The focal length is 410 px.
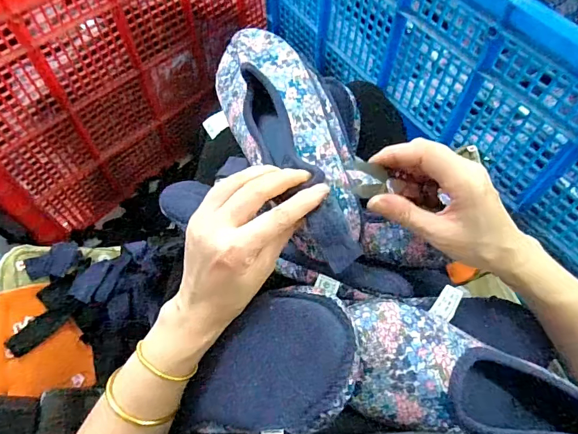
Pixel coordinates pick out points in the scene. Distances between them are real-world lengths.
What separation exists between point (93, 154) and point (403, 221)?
0.778 m

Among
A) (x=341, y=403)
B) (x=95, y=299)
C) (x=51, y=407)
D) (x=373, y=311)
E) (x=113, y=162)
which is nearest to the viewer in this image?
(x=341, y=403)

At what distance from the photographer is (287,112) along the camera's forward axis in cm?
37.2

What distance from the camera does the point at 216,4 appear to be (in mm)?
899

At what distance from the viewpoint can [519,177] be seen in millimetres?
544

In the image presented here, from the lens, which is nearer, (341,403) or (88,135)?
(341,403)

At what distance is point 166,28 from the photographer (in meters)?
0.834

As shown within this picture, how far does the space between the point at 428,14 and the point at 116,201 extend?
31.57 inches

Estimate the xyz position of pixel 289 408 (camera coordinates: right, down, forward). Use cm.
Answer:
(0.0, 12.3, 27.1)

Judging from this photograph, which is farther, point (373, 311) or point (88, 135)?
point (88, 135)

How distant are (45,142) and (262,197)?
2.198ft

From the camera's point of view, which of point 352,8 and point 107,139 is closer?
point 352,8

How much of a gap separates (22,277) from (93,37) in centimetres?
46.6

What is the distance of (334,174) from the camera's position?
35.5 centimetres

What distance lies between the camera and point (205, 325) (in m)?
0.303

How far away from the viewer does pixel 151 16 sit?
0.796m

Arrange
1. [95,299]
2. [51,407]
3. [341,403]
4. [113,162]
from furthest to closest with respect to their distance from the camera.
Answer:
[113,162], [95,299], [51,407], [341,403]

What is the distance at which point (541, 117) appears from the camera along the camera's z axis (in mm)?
475

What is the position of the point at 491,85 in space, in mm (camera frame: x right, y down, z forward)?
(251, -163, 506)

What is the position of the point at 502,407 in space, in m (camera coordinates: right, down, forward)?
(0.163, 0.144, 0.316)

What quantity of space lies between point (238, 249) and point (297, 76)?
0.209 metres

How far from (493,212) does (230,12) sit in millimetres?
844

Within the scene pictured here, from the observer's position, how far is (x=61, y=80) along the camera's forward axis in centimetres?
73.3
